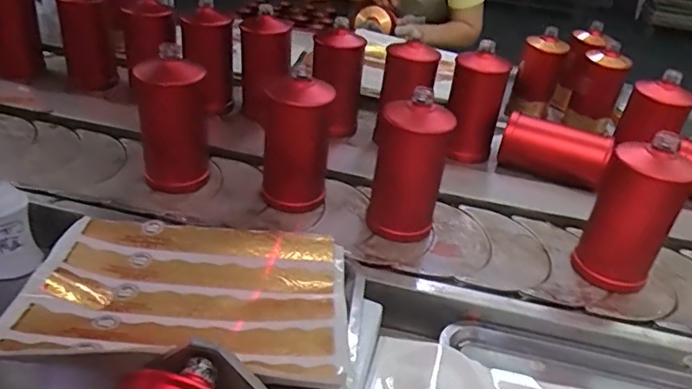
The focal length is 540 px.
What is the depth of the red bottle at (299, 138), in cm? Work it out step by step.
Endpoints: (303, 65), (287, 212)
True size ≈ 19.6 cm
Size in pixels = √((303 − 287)² + (212 − 65)²) = 148 px
Distance from the camera = focal length × true size / size in pixels = 540 × 19.6 / 148 = 71.5 cm
